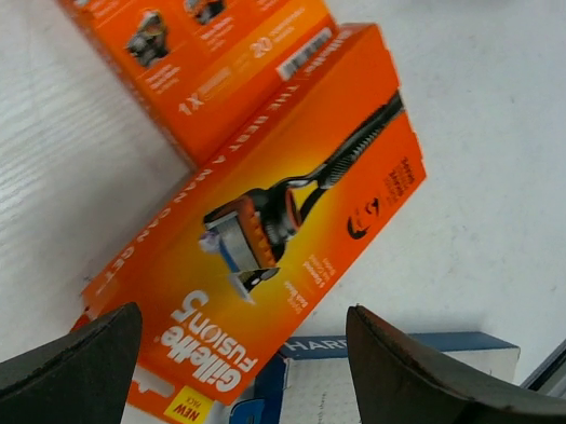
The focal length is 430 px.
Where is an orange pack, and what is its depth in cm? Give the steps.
Pixel: (238, 258)
Edges: (141, 364), (399, 96)
Apparent size = √((399 - 141)² + (364 - 96)²) = 372 px
True size ≈ 17.7 cm
Depth = focal length · true size / apparent size = 430 · 17.7 / 372 = 20.5 cm
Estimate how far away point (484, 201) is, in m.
0.30
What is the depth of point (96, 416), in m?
0.11
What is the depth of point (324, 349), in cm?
24.6
